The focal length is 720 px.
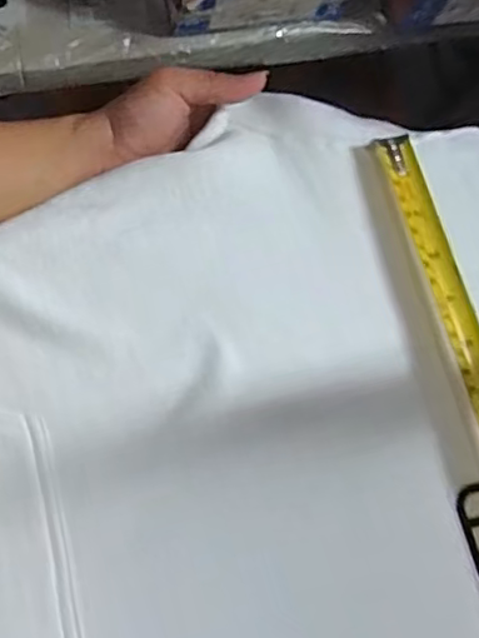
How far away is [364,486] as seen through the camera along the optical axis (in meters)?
0.403

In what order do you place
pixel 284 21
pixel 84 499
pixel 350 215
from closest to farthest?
1. pixel 84 499
2. pixel 350 215
3. pixel 284 21

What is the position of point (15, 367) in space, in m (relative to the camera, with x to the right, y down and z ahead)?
(-0.121, 0.026, 0.385)

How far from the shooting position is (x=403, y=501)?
405 mm

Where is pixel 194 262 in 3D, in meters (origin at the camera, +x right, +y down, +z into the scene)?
(-0.026, -0.033, 0.413)

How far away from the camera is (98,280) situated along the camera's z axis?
398 mm

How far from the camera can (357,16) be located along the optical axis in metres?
0.634

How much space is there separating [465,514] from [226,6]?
393 mm

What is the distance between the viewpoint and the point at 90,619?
37.1 cm

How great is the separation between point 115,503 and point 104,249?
0.133 meters

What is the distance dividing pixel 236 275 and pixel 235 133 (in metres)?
0.092

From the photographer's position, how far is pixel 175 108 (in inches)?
16.52

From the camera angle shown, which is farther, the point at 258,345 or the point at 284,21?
the point at 284,21

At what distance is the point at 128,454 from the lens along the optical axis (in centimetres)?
38.8

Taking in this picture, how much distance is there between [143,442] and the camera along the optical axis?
0.390 metres

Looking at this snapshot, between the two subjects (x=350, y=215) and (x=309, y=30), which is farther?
(x=309, y=30)

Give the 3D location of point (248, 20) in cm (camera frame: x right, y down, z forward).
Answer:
(0.9, -25.4, 59.2)

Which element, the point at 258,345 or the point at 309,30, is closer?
the point at 258,345

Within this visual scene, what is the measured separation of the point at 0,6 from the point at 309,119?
0.319 meters

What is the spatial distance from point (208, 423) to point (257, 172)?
0.148 m

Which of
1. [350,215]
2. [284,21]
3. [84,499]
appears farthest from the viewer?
[284,21]

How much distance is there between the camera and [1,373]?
0.382 metres

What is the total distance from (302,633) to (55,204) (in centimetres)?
25.1
